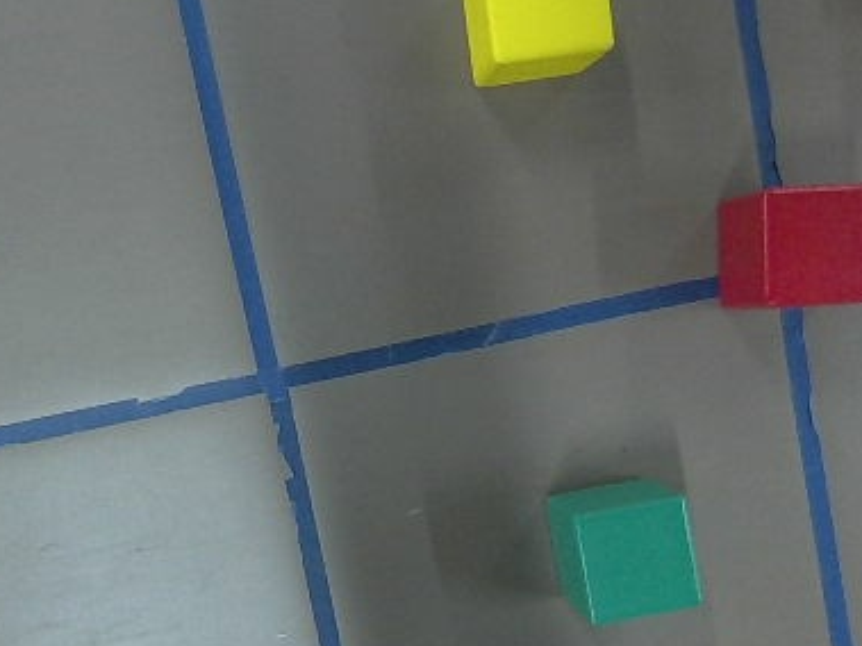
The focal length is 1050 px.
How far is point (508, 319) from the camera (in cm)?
48.9
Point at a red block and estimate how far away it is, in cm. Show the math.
Location: (799, 246)
Edges: (800, 187), (800, 305)
Size in pixels = 305 - 187 = 118 px
True size ≈ 4.9 cm
Depth = focal length * true size / size in pixels = 1050 * 4.9 / 118 = 43.6 cm
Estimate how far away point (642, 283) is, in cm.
48.9
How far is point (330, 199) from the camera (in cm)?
48.1
